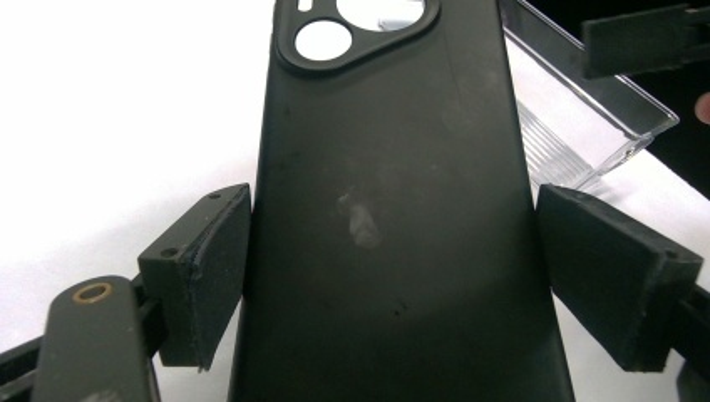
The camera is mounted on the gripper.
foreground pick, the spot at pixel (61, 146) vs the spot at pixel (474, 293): spot at pixel (474, 293)
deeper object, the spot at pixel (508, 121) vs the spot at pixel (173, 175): spot at pixel (173, 175)
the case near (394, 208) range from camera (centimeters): 9.4
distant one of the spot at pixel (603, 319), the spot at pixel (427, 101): spot at pixel (427, 101)
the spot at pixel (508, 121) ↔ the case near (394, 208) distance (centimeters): 4.1
